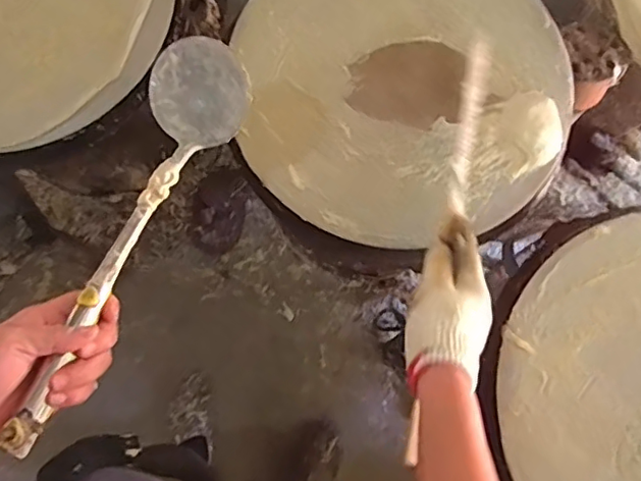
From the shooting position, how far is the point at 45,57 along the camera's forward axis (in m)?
0.659

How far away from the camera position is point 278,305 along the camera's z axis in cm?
143.7

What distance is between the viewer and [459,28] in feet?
2.170

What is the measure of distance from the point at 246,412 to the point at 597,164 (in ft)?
3.022

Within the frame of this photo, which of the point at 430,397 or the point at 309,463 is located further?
the point at 309,463

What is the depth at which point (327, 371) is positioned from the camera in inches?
55.50

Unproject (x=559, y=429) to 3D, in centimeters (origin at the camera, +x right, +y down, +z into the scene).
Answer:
(23.4, 18.2, 60.6)

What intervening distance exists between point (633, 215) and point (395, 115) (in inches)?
10.83

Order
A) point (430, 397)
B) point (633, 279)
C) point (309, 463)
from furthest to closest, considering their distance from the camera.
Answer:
point (309, 463) → point (633, 279) → point (430, 397)

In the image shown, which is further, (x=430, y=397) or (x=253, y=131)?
(x=253, y=131)

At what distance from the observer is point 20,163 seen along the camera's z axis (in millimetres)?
670

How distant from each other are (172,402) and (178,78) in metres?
0.998

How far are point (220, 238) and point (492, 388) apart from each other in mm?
956

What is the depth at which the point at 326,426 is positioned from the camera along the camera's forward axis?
4.508ft

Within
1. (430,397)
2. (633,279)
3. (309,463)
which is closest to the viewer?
(430,397)

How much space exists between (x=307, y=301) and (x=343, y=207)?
0.816 meters

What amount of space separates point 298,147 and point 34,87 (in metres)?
0.312

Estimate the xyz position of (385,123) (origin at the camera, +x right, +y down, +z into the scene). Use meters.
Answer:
(0.072, -0.132, 0.642)

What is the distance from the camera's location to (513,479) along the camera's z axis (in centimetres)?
60.5

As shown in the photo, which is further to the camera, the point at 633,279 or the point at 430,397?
the point at 633,279

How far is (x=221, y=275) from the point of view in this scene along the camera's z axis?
144.1cm

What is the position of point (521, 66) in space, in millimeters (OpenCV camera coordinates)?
(229, -201, 662)

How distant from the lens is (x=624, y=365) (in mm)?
618
